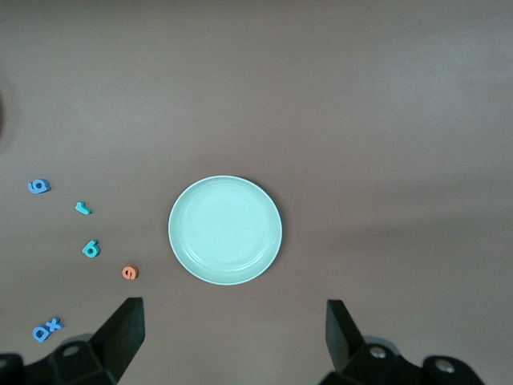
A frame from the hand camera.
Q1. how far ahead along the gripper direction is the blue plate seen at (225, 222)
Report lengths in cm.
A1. Roughly 39.4 centimeters

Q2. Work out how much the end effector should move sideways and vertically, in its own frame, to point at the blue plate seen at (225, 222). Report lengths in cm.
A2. 4.5 centimeters to the left, 3.8 centimeters down

